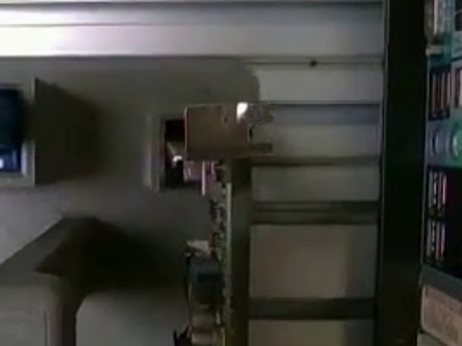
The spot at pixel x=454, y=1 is 4 cm above the work surface.
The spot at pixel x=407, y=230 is 2 cm above the work surface.
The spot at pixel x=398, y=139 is 2 cm above the work surface.
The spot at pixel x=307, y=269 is 0 cm above the work surface.
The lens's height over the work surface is 28 cm.
